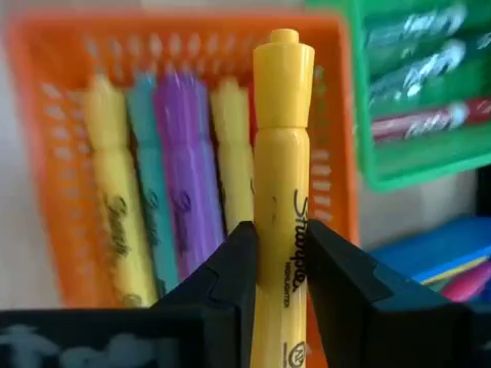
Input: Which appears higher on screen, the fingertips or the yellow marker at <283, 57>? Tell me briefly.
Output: In the image, the yellow marker at <283, 57> appears higher than the fingertips.
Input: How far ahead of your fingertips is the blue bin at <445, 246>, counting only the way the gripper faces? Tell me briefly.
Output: Estimated 2.8 in.
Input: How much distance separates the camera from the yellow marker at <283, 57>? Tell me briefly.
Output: Somewhere near 3.5 in.
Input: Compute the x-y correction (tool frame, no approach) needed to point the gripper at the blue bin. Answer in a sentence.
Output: The move is 4.0 in right and 1.9 in down.
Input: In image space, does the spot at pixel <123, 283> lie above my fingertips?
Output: No.
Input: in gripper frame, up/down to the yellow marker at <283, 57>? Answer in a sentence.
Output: Jog 2.2 in up.
